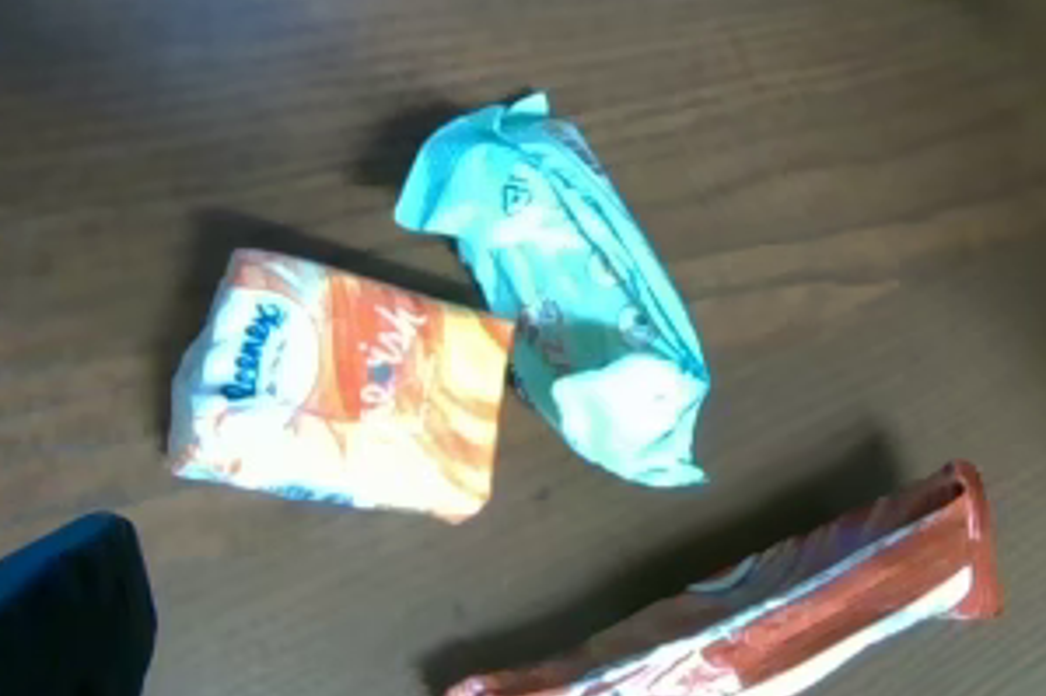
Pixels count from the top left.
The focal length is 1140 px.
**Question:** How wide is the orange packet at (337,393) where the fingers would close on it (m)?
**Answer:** That'd be about 0.053 meters.

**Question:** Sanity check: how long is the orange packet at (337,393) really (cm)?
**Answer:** Around 7.4 centimeters long.

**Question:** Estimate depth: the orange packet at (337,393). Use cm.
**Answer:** 26.9 centimeters or so.

